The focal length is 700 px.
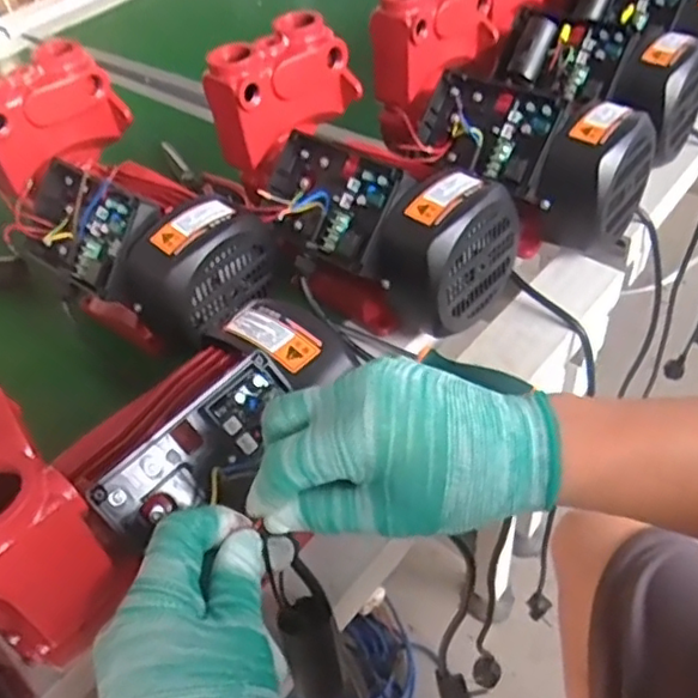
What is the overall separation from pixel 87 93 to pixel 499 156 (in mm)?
356

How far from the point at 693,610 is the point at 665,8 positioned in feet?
1.982

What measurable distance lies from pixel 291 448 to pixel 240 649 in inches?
3.49

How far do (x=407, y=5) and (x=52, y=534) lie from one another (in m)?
0.510

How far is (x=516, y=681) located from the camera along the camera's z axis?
3.593 ft

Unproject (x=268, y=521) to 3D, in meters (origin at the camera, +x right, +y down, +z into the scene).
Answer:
(-0.041, 0.088, 0.357)

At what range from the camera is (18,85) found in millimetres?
563

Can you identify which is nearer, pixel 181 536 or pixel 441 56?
pixel 181 536

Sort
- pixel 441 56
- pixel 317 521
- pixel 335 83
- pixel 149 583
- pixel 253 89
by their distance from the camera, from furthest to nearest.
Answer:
pixel 441 56, pixel 335 83, pixel 253 89, pixel 317 521, pixel 149 583

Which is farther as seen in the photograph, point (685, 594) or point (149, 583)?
point (685, 594)

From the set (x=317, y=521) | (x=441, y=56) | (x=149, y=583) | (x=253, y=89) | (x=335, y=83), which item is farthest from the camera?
(x=441, y=56)

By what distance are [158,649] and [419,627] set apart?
3.118 ft

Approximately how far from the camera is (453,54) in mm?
681

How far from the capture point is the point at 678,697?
0.517 meters

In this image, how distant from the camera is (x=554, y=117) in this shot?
0.575m

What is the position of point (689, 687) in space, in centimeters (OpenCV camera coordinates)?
(25.2, 25.1, 51.8)

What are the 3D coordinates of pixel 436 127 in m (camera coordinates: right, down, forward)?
(0.080, -0.204, 0.643)

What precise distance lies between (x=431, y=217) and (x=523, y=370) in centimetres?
15.4

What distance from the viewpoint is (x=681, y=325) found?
4.944ft

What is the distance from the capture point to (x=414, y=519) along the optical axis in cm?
33.3

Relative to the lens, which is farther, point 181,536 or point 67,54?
point 67,54

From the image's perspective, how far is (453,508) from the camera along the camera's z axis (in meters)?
0.326

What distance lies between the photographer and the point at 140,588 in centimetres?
30.4
